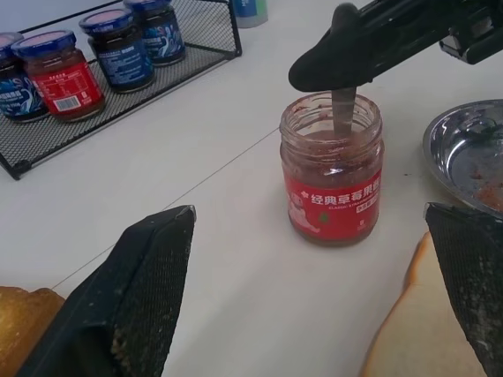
With sorted(objs, key=lambda o: -o.x), would the jam jar at (115, 41) appear before or after a detection at the image's centre column?
Answer:
after
Which way should I push the small jar at (332, 173) to get it farther from the jam jar at (115, 41): right or left, from the camera's view?
Answer:
right
Would the small jar at (332, 173) be right of centre in a horizontally flipped copy of this image?
Answer:
no
Which of the jam jar at (115, 41) or the small jar at (332, 173) would a wiper moving upward from the image's bottom border reach sooner?
Answer:
the small jar
In a re-render with exponential distance fog, which would show weaker contrast, the small jar at (332, 173) or the jam jar at (115, 41)?
Answer:
the jam jar
